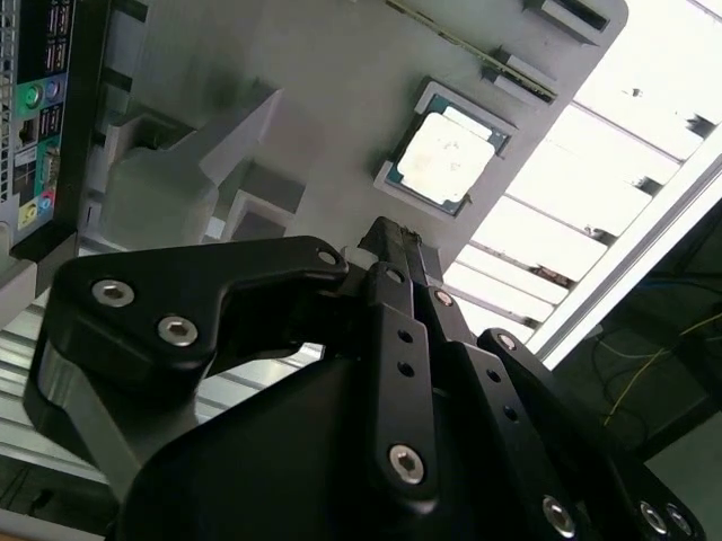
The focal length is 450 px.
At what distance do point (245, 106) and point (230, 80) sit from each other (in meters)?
0.046

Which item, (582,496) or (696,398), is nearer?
(582,496)

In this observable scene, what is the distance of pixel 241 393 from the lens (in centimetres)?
38.0

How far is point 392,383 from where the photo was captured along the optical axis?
76 millimetres

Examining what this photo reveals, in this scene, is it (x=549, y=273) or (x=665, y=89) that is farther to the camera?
(x=549, y=273)

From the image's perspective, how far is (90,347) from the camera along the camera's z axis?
0.218ft

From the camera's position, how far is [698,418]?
1.497m

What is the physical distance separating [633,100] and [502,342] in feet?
0.676

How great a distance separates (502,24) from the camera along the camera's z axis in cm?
22.1

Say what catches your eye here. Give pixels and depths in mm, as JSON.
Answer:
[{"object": "cpu", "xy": [449, 158], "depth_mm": 244}]

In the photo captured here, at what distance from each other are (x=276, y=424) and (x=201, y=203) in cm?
8.4

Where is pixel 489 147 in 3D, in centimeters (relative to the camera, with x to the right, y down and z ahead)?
(7.0, -6.5, 24.0)

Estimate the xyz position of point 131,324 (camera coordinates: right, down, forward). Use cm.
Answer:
(-3.4, 0.8, 6.7)

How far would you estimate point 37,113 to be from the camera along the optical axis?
0.222 meters

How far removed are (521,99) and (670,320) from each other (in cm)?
138.3

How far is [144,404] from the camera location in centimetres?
6.8

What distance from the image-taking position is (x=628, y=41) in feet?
0.754

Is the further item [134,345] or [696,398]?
[696,398]
